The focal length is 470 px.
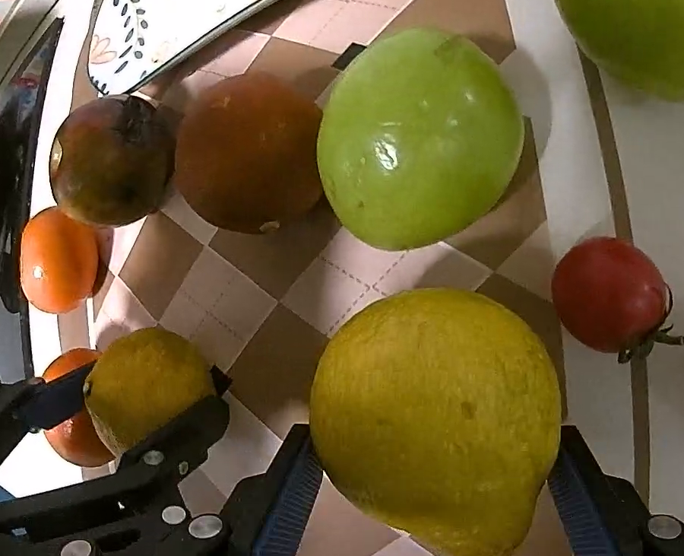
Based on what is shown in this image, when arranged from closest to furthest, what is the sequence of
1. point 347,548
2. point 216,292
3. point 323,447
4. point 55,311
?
point 323,447 → point 347,548 → point 216,292 → point 55,311

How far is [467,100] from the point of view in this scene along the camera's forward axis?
0.288ft

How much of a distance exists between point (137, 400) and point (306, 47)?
14.0 centimetres

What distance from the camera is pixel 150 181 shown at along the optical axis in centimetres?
17.1

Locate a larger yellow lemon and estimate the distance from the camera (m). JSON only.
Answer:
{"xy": [437, 421], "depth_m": 0.085}

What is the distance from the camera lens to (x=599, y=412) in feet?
0.34

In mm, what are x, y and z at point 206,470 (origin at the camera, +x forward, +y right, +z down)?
(184, -61, 80)

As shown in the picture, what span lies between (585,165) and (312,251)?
0.09 meters

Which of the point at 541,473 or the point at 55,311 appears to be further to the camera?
the point at 55,311

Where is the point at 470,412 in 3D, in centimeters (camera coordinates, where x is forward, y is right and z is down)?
(8.4, 2.4, 2.5)

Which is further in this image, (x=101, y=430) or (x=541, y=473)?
(x=101, y=430)

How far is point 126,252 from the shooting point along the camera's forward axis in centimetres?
22.0

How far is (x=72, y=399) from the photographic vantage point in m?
0.18

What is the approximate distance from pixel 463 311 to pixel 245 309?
0.10 meters

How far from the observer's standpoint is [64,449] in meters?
0.18

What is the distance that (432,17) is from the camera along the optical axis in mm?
134

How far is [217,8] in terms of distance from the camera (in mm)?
184
